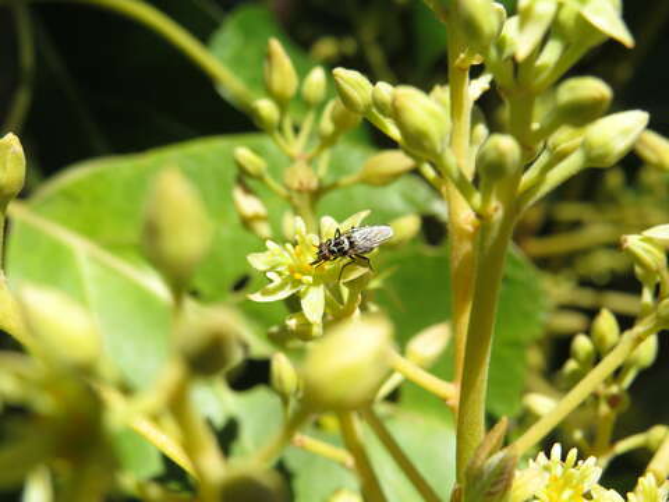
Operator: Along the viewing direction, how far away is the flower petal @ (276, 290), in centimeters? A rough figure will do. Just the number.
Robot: 10
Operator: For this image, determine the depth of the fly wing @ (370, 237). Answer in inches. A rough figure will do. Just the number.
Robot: 4
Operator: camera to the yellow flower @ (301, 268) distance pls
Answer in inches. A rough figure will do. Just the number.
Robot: 4
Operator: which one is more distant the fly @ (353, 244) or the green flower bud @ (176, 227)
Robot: fly
